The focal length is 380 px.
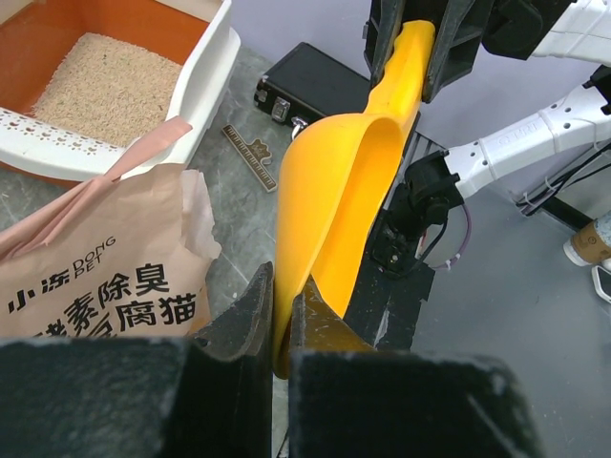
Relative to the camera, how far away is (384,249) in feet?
1.981

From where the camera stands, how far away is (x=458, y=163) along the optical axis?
525mm

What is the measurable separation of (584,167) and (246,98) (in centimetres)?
65.2

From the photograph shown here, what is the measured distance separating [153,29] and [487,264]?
72.0 centimetres

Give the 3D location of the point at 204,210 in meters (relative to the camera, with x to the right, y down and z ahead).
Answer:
(-0.081, -0.017, 0.306)

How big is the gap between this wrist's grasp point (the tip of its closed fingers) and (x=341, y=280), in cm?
2.7

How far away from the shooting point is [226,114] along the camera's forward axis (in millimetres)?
669

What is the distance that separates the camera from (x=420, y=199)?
1.790 feet

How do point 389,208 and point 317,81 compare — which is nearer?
point 389,208

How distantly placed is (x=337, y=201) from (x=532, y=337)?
2.144ft

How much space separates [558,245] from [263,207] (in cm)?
65.0

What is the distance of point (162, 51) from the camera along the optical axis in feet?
2.140

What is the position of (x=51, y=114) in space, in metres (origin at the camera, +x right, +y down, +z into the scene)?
(-0.363, -0.169, 0.530)

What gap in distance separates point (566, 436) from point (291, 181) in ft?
2.102

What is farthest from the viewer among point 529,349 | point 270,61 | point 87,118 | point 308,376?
point 270,61

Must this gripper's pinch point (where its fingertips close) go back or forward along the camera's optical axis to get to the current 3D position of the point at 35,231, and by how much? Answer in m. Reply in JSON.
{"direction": "forward", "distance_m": 0.019}

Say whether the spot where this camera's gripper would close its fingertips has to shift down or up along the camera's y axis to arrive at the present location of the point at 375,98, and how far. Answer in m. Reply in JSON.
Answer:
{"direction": "up", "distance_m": 0.085}

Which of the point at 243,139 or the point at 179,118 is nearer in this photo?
the point at 179,118

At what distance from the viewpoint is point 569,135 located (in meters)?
0.462

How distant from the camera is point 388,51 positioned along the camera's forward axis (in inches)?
8.19

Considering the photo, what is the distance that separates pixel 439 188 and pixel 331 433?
1.758 ft

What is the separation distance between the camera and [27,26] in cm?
49.7

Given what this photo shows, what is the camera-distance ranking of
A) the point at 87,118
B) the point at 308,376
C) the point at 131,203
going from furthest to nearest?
the point at 87,118, the point at 131,203, the point at 308,376

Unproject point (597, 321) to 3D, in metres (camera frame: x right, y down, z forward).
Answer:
(0.559, 0.171, 0.705)

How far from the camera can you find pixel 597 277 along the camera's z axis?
75.9 cm

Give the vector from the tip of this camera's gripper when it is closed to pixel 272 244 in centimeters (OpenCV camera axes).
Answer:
(-4.1, 0.2, 40.3)

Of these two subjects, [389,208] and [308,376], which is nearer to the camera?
[308,376]
